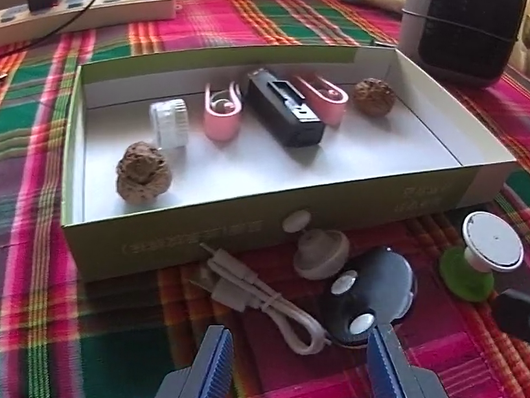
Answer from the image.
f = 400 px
Relative to the photo, should the black disc be pushed down or up so it arrives at the shallow box at (273,208)? Answer: up
which direction does the black disc need to be dragged to reach the shallow box at (273,208), right or left? Answer: left
Is the measured width of the beige knob below 4 cm? Yes or no? Answer: yes
